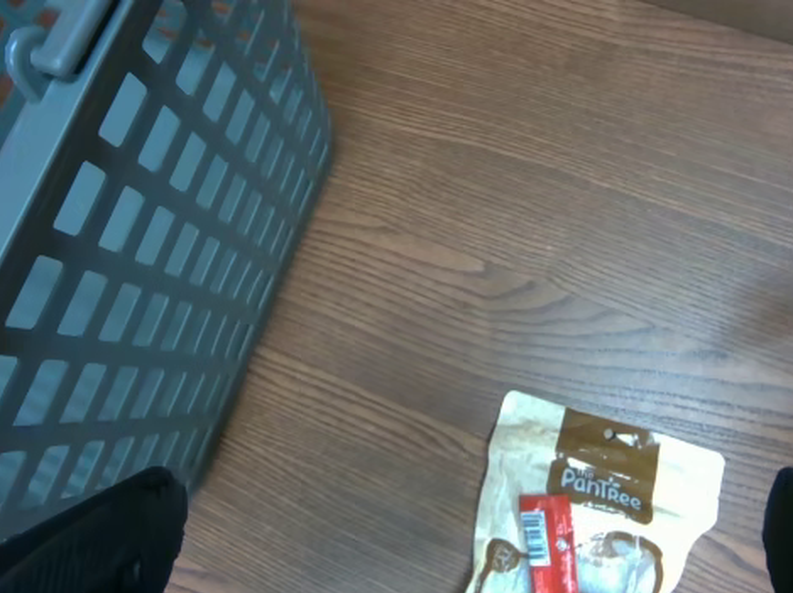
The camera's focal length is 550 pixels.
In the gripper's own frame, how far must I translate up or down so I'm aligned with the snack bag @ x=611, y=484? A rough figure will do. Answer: Down by 0.20m.
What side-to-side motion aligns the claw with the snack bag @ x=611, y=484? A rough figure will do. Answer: Right by 0.10m.
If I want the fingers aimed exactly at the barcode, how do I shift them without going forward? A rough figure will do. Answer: Right by 0.04m, down by 0.21m.
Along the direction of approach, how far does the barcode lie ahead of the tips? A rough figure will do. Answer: 0.19m.
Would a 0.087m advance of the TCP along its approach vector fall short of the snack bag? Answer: Yes.
